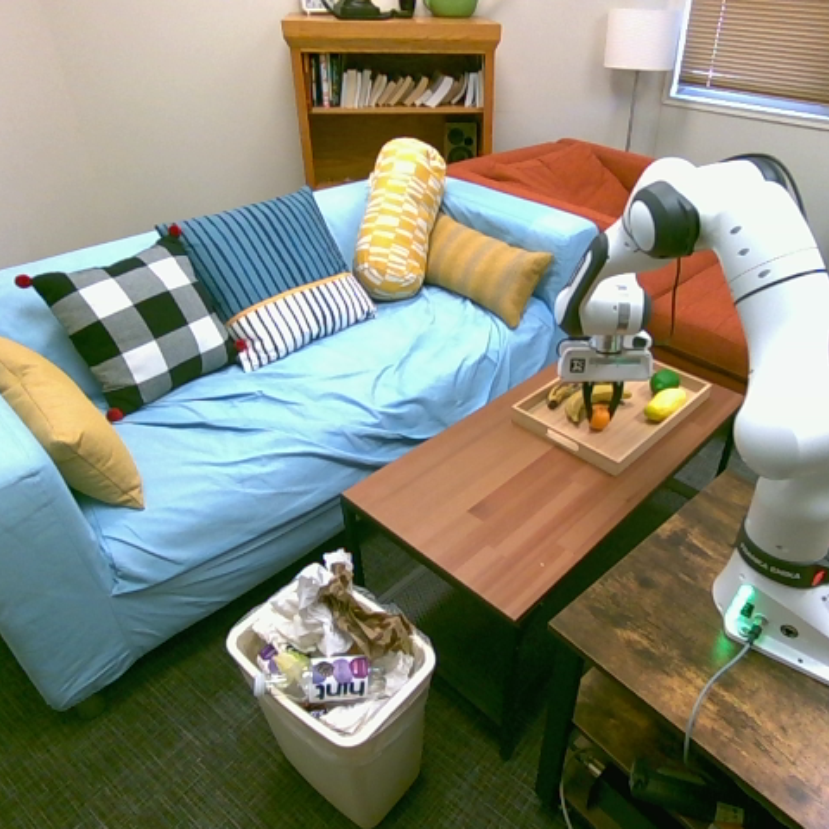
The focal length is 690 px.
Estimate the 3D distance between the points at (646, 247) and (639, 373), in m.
0.416
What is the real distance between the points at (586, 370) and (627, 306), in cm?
20.9
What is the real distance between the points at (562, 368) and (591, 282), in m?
0.289
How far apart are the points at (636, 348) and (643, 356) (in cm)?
3.5
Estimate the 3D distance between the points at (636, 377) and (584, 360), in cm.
11.9
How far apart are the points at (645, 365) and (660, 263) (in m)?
0.367
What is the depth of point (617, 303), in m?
1.270
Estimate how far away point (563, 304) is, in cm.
128.2
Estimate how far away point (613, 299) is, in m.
1.271
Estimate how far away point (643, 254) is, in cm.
109.6
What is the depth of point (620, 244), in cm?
111.3
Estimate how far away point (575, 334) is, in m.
1.289
